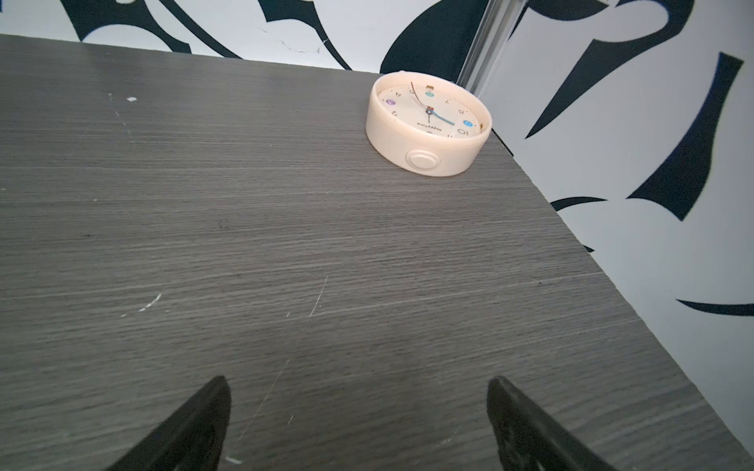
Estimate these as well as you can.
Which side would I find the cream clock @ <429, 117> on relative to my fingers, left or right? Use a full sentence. To grasp the cream clock @ <429, 117>, the jaws have to slide right.
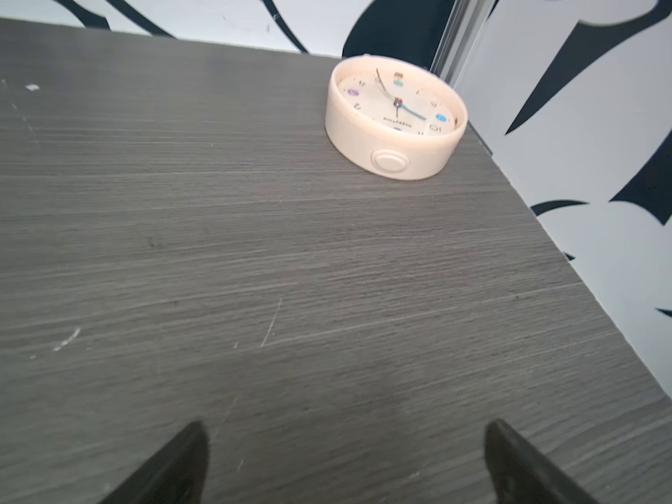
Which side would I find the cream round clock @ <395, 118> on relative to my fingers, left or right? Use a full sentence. To grasp the cream round clock @ <395, 118>, the jaws have to slide right.
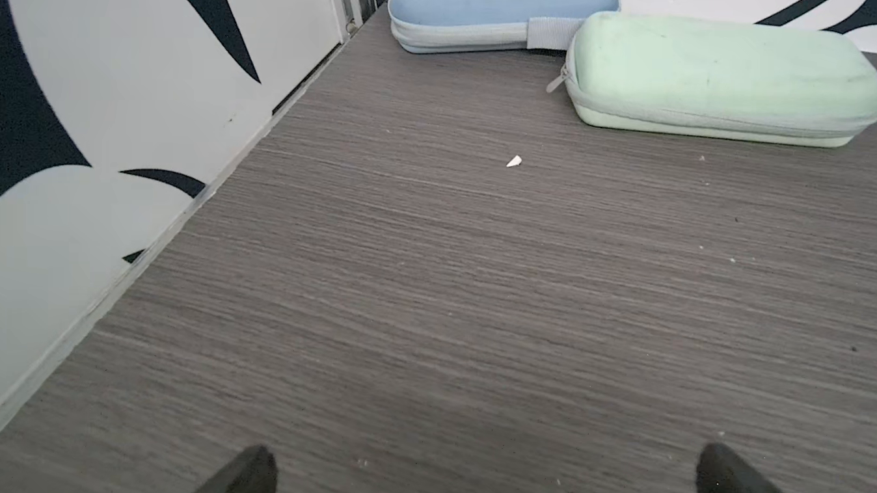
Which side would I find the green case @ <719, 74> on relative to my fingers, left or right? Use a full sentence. To grasp the green case @ <719, 74>, the jaws have to slide right.
